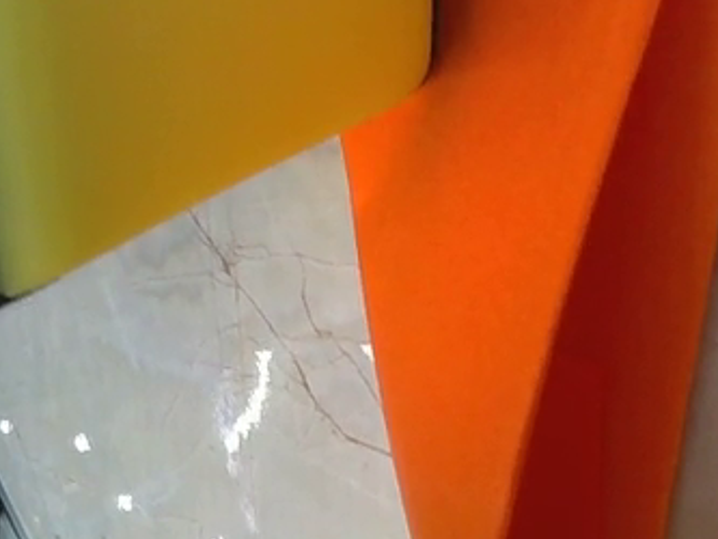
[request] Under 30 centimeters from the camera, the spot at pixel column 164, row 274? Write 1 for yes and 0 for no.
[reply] 1
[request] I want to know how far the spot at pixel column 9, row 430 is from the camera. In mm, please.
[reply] It's 239 millimeters away.
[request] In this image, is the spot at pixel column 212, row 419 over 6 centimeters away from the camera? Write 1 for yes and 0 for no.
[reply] 1
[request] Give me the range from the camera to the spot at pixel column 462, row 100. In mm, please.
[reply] I'd estimate 79 millimeters.
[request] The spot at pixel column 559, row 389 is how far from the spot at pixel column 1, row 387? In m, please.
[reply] Close to 0.197 meters.
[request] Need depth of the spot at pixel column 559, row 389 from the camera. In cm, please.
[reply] The depth is 7.6 centimeters.
